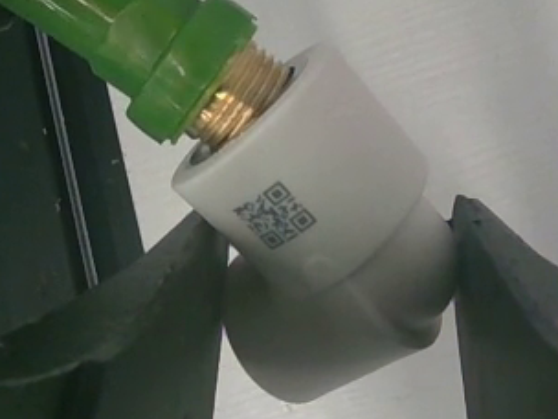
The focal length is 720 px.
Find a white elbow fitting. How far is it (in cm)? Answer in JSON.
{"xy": [340, 280], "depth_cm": 12.0}
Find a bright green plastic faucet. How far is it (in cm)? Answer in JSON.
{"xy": [160, 43], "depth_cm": 10.9}
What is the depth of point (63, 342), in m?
0.08
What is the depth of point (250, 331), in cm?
13.1
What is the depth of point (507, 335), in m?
0.10
